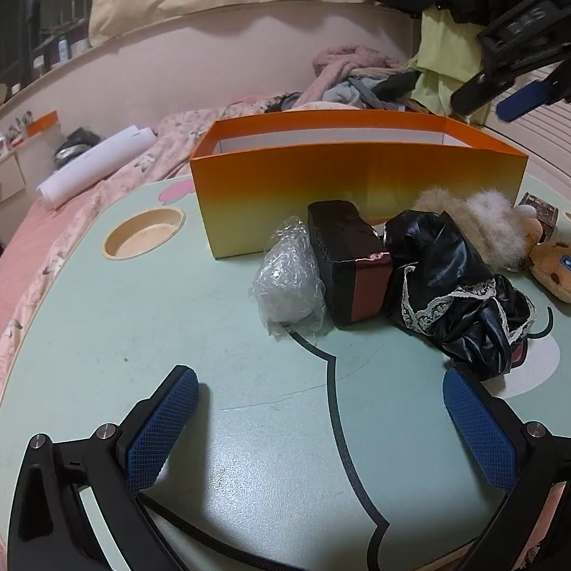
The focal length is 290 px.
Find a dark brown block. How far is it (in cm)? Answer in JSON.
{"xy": [349, 266], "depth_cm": 11.6}
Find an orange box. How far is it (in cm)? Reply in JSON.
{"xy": [359, 185], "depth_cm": 16.2}
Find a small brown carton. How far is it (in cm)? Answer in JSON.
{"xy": [540, 210], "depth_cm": 20.5}
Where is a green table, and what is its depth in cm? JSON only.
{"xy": [132, 341], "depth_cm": 13.1}
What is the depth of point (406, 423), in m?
0.104
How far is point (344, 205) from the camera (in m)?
0.152
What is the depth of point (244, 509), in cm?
7.7
